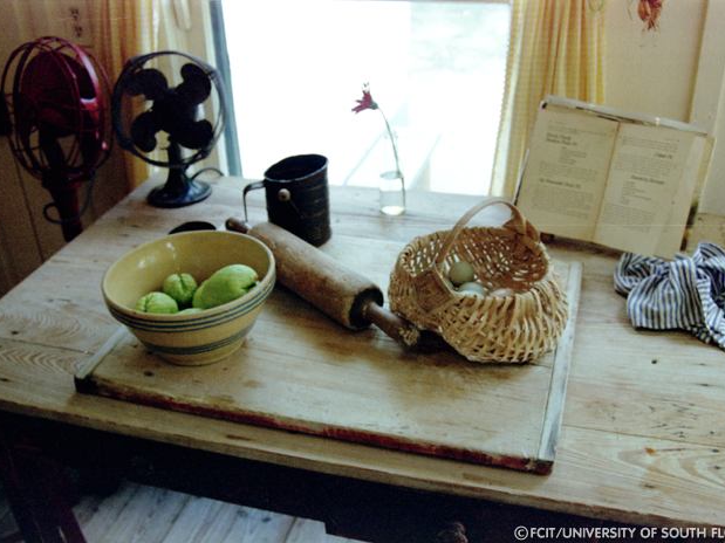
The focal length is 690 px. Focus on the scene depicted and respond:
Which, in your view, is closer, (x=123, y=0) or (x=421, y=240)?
(x=421, y=240)

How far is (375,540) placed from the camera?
97 cm

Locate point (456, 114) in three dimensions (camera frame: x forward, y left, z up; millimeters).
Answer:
(2234, -305, 513)

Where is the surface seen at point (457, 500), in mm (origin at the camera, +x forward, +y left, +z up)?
(894, -124, -298)

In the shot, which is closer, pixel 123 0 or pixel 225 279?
pixel 225 279

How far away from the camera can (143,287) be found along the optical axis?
3.56 ft

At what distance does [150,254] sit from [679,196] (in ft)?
2.95

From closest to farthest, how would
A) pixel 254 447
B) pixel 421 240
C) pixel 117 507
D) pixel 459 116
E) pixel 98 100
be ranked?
pixel 254 447, pixel 421 240, pixel 98 100, pixel 117 507, pixel 459 116

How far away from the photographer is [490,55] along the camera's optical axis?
5.59 ft

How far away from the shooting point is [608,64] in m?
1.45

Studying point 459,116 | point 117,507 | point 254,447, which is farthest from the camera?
point 459,116

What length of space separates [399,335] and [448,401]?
132 millimetres

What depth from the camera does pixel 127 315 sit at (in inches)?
37.4

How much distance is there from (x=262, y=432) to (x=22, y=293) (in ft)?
2.00

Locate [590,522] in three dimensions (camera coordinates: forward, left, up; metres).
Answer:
(0.86, -0.29, -0.31)

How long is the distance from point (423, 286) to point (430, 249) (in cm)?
13

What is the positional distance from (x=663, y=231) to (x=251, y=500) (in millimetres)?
828

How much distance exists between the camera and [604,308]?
1166 mm

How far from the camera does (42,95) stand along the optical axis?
1446 millimetres

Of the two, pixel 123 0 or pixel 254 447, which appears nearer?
pixel 254 447

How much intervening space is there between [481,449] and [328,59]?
5.02ft

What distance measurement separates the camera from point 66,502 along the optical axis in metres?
1.26

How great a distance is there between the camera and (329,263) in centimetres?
116
